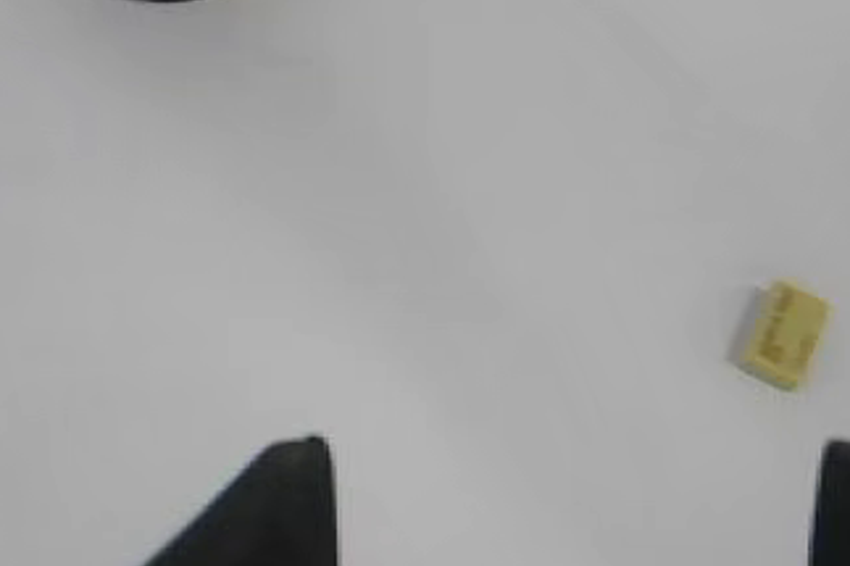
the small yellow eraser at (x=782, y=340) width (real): 2 centimetres.
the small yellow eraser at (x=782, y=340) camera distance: 44 centimetres.
